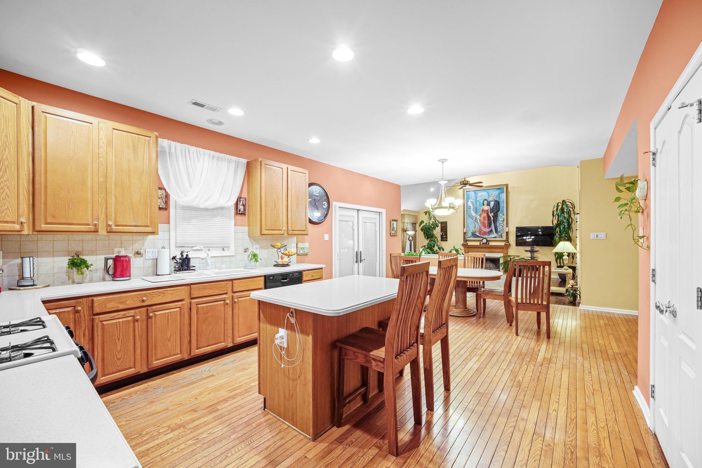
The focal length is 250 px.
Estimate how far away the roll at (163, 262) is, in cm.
286.0
